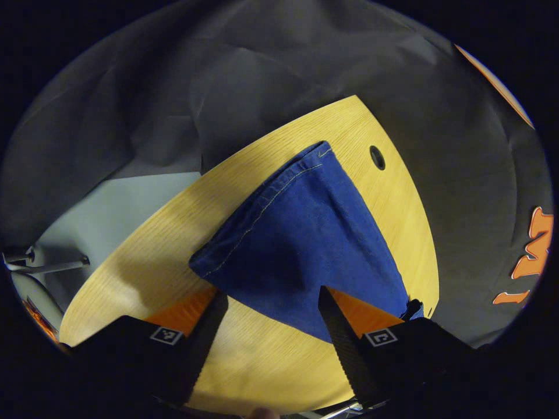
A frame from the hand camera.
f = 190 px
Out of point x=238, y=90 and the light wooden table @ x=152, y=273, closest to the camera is the light wooden table @ x=152, y=273.
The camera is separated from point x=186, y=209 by 13.3 centimetres.
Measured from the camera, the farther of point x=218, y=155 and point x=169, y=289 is point x=218, y=155.
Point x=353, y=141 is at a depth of 27.5 centimetres.
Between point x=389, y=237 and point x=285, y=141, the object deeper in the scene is point x=389, y=237.
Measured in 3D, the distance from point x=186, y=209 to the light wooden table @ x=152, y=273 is 6.4 centimetres.
